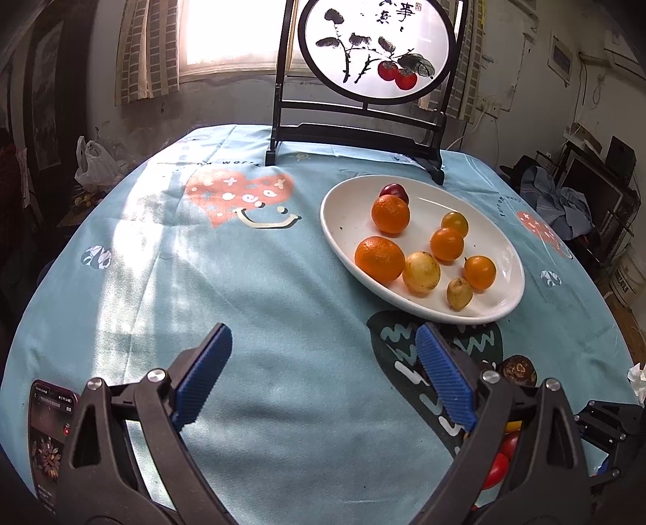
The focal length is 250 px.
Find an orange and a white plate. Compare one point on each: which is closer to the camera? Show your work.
Orange: pixel (378, 256), depth: about 20.4 cm
White plate: pixel (346, 206), depth: about 30.0 cm
Comparison: 20.4 < 30.0
Answer: orange
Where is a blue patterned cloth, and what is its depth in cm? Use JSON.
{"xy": [321, 421], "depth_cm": 13.6}
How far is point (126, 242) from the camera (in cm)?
21.4
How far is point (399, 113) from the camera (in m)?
0.97
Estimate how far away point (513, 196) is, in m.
0.47
